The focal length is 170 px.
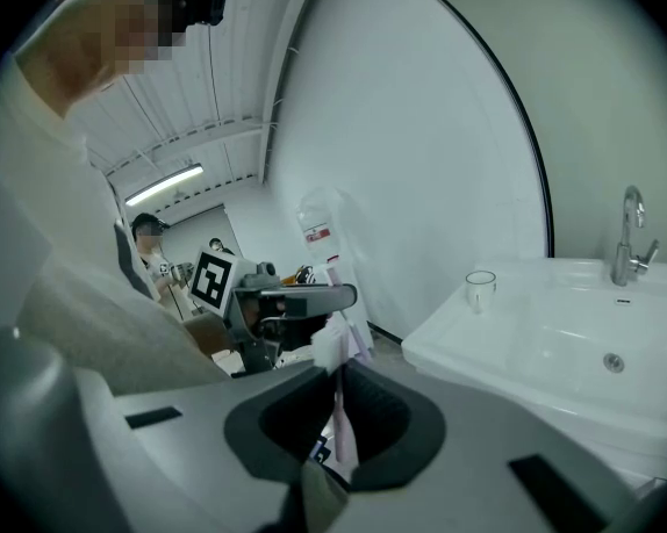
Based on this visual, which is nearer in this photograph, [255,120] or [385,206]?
[385,206]

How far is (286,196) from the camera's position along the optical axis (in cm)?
259.8

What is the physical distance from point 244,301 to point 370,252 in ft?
3.792

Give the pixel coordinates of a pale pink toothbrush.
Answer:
(342, 430)

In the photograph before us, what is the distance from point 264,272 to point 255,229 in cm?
376.2

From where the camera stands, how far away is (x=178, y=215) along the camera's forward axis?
9.958 ft

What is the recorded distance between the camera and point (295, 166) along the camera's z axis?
1.870m

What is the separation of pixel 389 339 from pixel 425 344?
123.7cm

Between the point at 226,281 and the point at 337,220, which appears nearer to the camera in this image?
the point at 226,281

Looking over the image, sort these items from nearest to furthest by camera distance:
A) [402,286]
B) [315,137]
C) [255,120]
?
[402,286], [315,137], [255,120]

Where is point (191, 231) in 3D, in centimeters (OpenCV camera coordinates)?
(-312.9, -77.9, 321.7)

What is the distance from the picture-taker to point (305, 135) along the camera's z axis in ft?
4.669

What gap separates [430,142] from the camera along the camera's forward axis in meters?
0.573

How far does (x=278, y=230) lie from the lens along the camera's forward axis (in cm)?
366.3

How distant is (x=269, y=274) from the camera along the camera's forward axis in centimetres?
23.2

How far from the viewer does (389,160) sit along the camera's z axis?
2.614ft

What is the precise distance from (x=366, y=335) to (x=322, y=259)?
29.17 inches

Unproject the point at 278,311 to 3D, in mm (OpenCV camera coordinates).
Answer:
(-62, 51, 189)
